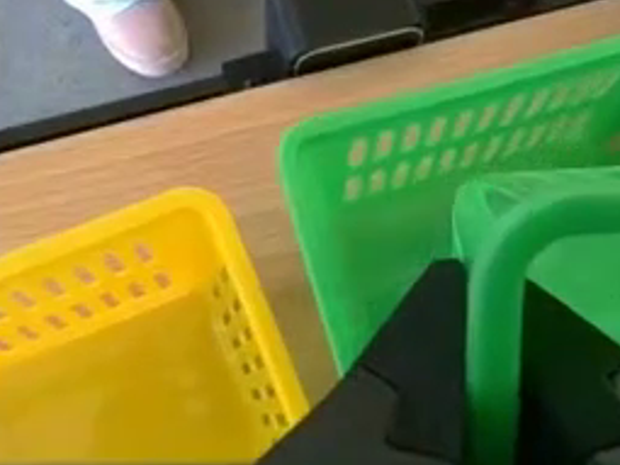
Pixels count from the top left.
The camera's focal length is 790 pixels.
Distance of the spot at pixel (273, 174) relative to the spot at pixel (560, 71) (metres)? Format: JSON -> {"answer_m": 0.097}
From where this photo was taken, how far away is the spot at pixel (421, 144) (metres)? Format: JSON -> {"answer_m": 0.189}
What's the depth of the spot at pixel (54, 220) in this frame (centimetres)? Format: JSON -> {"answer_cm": 24.0}
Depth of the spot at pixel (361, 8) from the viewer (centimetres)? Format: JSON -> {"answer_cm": 24.0}
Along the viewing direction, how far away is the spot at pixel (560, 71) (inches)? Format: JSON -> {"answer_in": 6.8}
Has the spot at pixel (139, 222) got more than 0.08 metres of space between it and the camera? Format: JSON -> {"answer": true}
